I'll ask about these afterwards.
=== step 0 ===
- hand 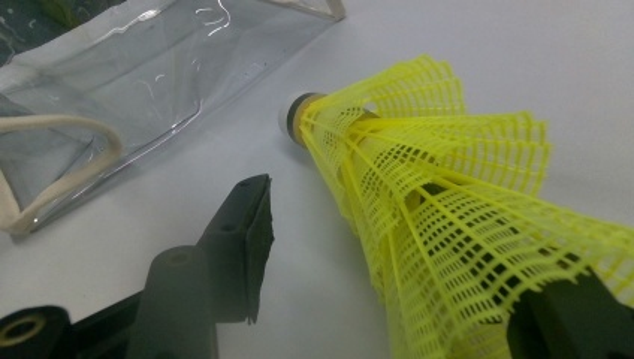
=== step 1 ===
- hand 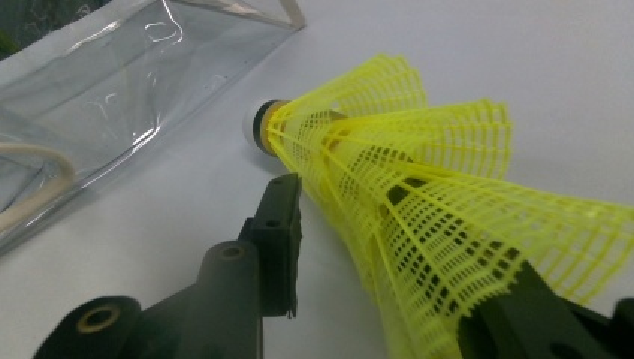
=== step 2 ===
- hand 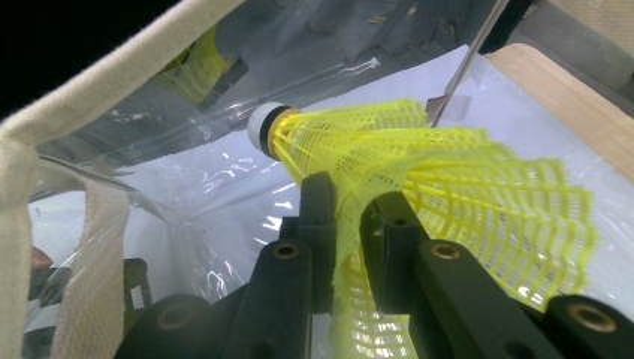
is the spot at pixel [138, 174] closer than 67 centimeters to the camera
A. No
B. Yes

B

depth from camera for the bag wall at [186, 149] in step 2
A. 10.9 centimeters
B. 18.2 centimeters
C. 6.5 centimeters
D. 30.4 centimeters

D

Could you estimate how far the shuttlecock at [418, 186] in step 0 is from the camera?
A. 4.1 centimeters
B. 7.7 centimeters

B

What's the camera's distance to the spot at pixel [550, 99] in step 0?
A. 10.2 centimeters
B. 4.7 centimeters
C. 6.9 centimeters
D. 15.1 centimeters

D

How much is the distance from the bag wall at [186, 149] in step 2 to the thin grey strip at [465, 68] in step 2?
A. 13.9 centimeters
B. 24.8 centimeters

B

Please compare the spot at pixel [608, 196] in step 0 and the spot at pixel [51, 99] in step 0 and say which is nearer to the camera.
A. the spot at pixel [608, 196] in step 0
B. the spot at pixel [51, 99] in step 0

A

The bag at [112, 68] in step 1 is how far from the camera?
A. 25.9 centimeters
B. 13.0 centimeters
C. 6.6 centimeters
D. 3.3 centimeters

A

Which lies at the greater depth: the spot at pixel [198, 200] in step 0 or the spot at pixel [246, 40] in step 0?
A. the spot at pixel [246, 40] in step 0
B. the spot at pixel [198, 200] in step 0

A

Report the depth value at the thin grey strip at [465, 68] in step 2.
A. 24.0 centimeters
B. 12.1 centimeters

A

